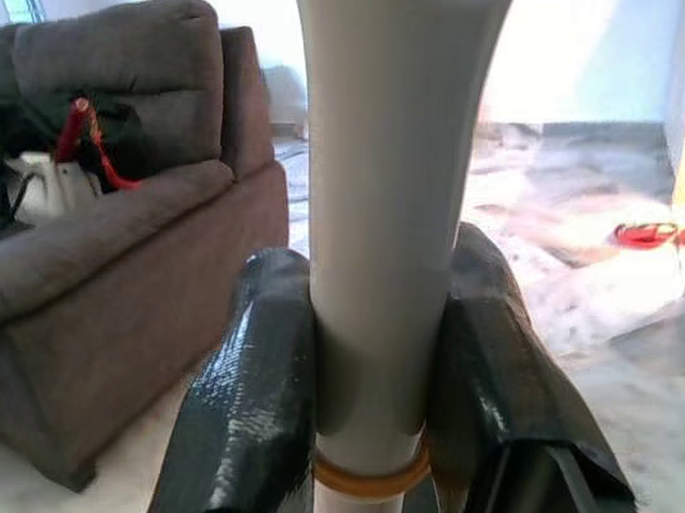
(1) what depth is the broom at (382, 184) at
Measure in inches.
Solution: 2.5 inches.
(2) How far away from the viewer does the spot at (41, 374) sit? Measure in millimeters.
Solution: 854 millimeters.
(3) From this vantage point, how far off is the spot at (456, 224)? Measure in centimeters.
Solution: 7.3 centimeters.
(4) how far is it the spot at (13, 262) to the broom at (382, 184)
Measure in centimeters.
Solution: 93.8 centimeters.
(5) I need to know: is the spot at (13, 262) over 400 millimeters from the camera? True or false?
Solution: True.
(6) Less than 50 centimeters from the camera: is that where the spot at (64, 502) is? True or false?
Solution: False.
